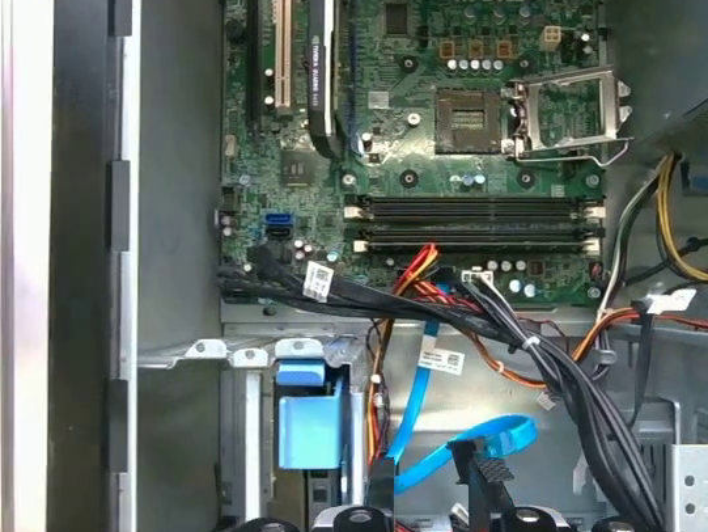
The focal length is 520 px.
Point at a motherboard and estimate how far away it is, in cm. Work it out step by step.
Position in the image: (414, 105)
Opposite edges: (224, 125), (614, 136)
Size in the image = √((614 − 224)² + (136 − 125)²) = 390 px
Actual size ≈ 24.3 cm
Depth = focal length × actual size / size in the image = 520 × 24.3 / 390 = 32.4 cm
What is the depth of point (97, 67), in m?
0.175
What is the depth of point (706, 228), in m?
0.343
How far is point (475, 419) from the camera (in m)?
0.339
